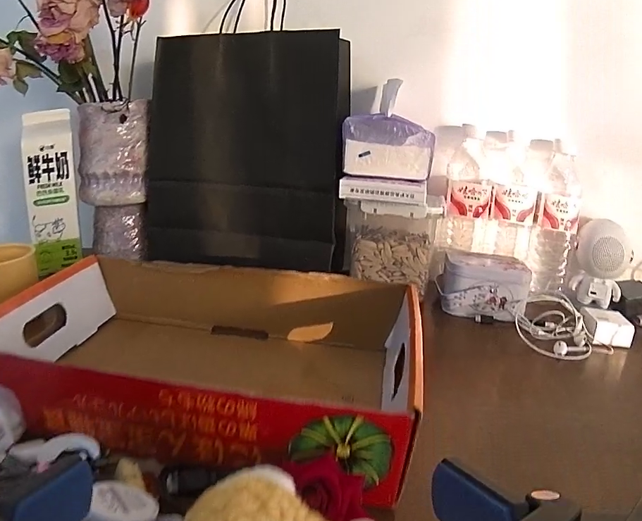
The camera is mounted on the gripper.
Input: Estimate the distance between the camera and point (354, 467).
Output: 27.7 cm
Input: Estimate the camera's range to point (66, 211).
Output: 65.6 cm
Input: Report the depth value at point (383, 336).
Output: 49.2 cm
Input: What depth does the camera see point (628, 94) at?
Output: 61.8 cm
Input: Point (66, 211) to point (72, 151), how far?
Output: 8.3 cm
